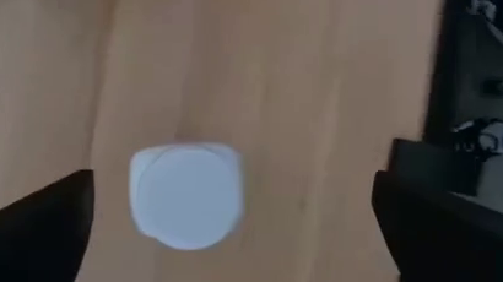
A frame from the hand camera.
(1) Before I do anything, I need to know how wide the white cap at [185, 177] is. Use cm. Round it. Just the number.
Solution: 4
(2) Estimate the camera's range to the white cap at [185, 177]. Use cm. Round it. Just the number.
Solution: 15
